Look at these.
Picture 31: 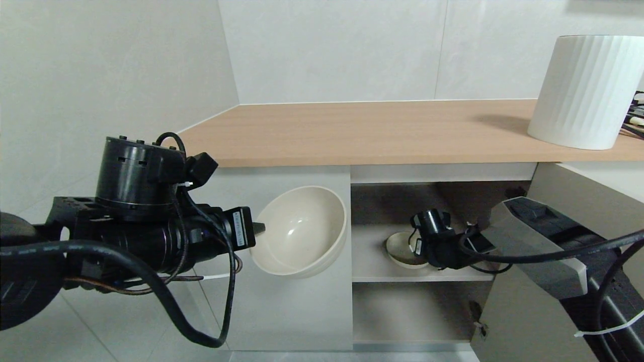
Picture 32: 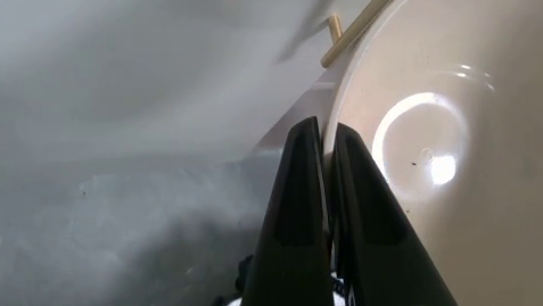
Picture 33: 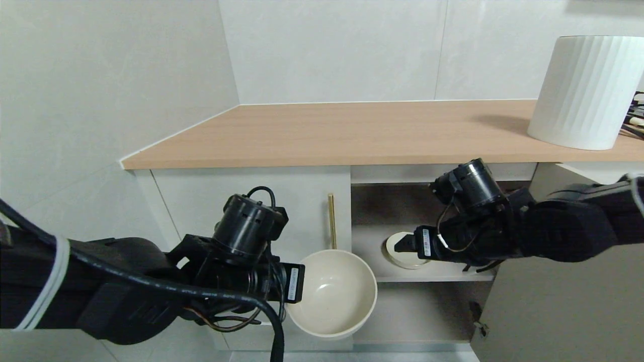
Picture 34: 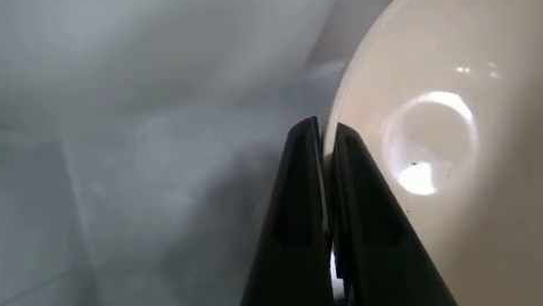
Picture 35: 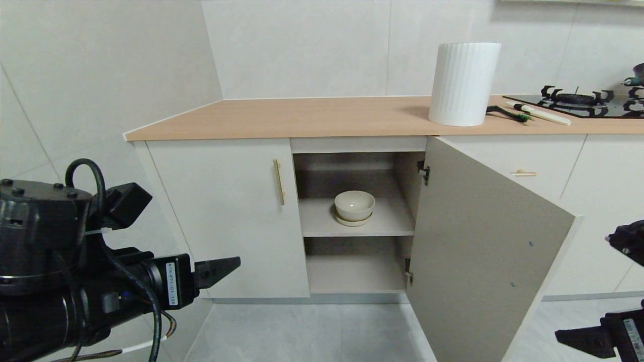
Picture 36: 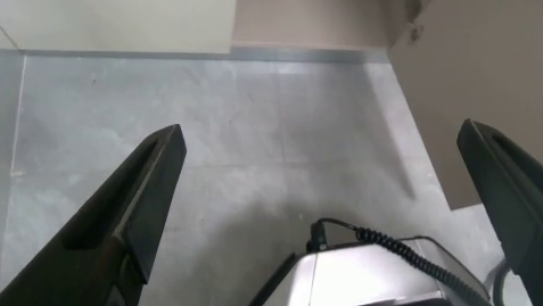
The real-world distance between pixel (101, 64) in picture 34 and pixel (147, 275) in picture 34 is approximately 455 millimeters.
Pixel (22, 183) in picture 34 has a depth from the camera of 559 millimeters.
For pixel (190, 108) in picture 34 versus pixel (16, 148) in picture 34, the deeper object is pixel (190, 108) in picture 34.
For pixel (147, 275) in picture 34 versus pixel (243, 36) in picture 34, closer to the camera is pixel (243, 36) in picture 34.
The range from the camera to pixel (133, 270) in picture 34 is 698 millimeters.
